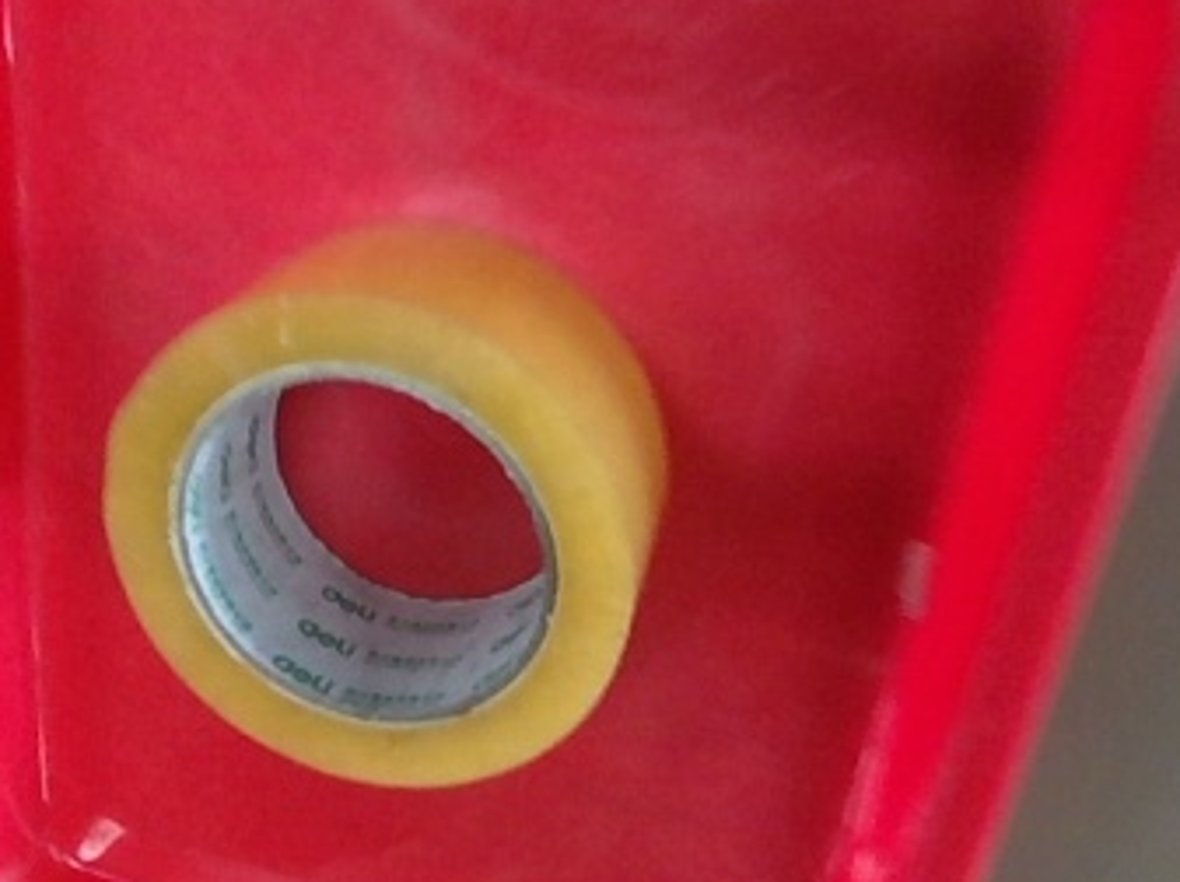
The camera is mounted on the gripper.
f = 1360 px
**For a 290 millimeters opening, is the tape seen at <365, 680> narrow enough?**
Yes

